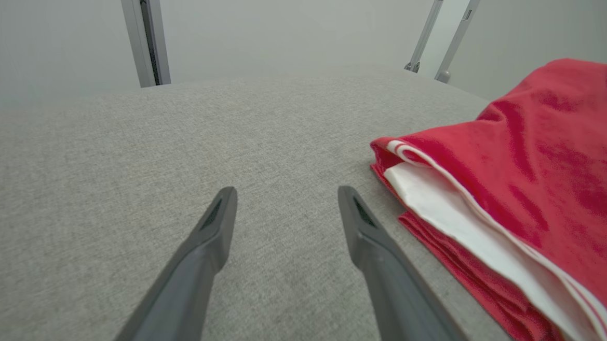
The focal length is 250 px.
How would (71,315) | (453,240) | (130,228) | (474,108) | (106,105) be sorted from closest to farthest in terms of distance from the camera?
(71,315), (130,228), (453,240), (106,105), (474,108)

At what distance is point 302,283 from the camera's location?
0.117 metres

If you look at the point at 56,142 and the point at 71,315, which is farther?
the point at 56,142

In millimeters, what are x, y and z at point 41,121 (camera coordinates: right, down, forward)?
(-205, -39, 183)

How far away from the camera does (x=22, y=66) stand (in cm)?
37.0

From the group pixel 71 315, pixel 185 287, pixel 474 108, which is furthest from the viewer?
pixel 474 108

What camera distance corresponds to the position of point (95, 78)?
17.75 inches

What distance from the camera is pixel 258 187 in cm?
16.0

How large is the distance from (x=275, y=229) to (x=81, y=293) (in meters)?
0.088

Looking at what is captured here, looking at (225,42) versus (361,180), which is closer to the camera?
(361,180)

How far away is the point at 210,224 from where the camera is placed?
8.3 centimetres

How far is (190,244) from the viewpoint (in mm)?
74

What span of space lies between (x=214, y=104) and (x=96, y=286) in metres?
0.186

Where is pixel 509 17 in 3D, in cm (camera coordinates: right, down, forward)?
(63.8, -47.5, 78.2)

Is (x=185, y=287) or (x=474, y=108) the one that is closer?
(x=185, y=287)

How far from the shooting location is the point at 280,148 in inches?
7.83

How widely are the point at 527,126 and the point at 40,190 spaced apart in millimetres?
306

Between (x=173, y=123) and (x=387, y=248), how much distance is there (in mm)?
193

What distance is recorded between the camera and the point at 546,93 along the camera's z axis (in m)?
0.188

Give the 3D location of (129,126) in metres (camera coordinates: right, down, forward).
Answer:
(-0.136, -0.034, 0.191)

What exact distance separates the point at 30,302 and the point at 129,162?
0.089 metres

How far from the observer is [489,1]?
81.4 centimetres

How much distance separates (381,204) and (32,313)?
0.180 meters
